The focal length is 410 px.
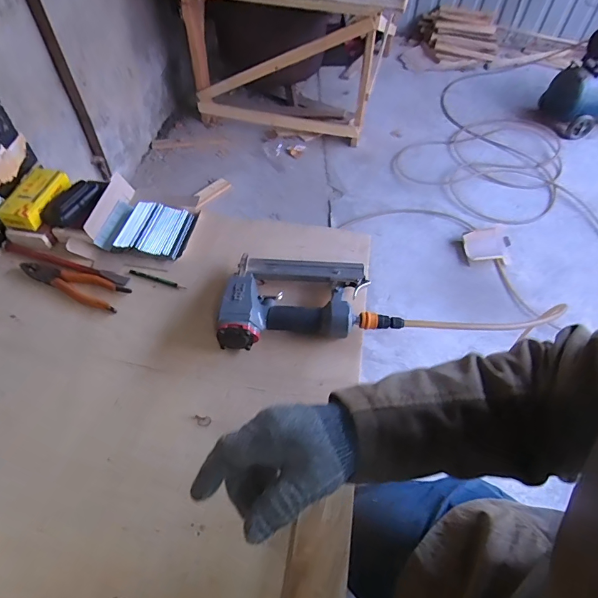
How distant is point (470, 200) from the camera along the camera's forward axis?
5.509 feet

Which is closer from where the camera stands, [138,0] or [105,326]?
[105,326]

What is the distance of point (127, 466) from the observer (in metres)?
0.506

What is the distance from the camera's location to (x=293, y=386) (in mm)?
571

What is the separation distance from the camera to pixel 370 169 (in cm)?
179.2

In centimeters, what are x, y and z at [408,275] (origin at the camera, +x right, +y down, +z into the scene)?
(38.4, -8.3, 143.3)

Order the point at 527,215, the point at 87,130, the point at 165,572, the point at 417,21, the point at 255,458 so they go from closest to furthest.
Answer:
the point at 255,458 → the point at 165,572 → the point at 87,130 → the point at 527,215 → the point at 417,21

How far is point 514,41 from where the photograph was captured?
86.65 inches

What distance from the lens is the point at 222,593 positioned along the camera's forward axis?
0.424 metres

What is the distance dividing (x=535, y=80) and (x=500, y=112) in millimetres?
363

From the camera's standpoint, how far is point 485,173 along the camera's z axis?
174.7 centimetres

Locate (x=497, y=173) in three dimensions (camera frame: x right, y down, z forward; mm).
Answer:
(846, -535, 1744)

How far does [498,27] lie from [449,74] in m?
0.357

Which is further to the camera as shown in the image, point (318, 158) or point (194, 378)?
point (318, 158)

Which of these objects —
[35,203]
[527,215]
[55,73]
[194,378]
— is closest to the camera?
[194,378]

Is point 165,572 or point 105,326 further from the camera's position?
point 105,326

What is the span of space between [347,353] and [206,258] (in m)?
0.300

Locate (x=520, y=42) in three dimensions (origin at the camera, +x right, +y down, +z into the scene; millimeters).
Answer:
(1186, -1374, 2199)

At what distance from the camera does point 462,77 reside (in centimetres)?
209.0

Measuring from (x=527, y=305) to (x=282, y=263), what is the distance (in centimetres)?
104.5

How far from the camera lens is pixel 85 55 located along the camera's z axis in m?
1.303

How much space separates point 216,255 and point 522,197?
57.07 inches

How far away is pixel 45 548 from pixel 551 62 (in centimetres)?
278.4
